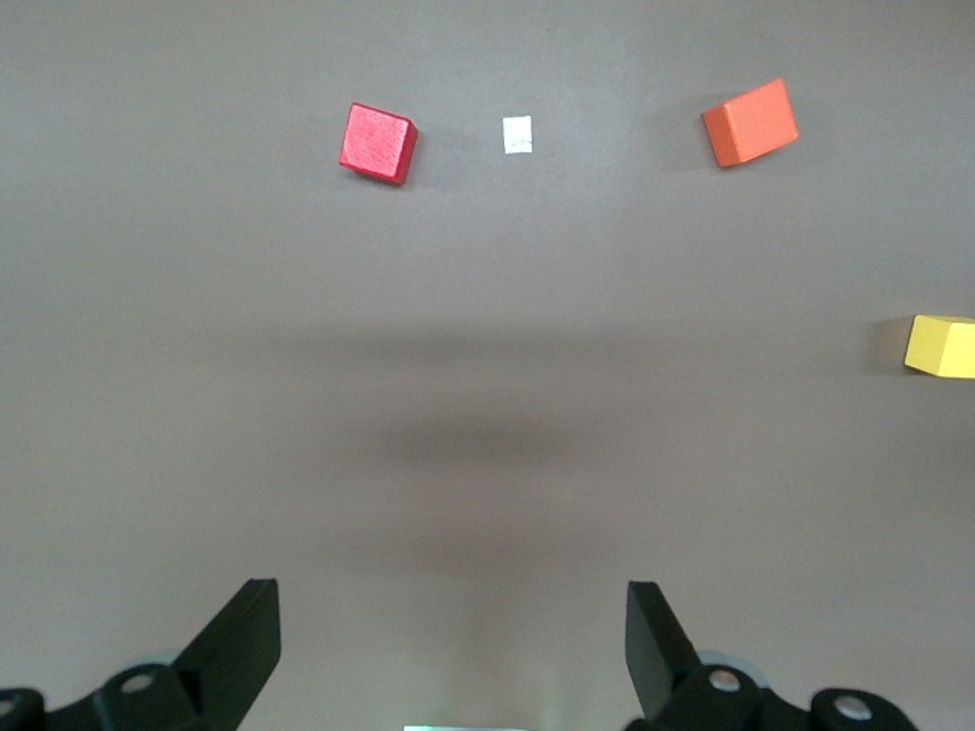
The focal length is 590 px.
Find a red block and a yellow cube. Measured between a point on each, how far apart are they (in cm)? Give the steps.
Red block: pixel (381, 137), depth ≈ 47.8 cm
Yellow cube: pixel (942, 341), depth ≈ 52.7 cm
Offset across the image ≈ 52.1 cm
Depth offset = 52.7 - 47.8 = 4.9 cm
Total distance = √(offset across the image² + depth offset²) = √(52.1² + 4.9²) = 52.3 cm
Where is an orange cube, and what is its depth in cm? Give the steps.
Pixel: (753, 122)
Edge pixels: (739, 96), (764, 153)
Size in pixels = √((764 - 739)² + (153 - 96)²) = 62 px
True size ≈ 5.0 cm
Distance from the camera = focal length · true size / size in pixels = 590 · 5.0 / 62 = 47.6 cm
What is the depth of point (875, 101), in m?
0.512
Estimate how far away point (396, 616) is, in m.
0.642
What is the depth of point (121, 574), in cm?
62.5
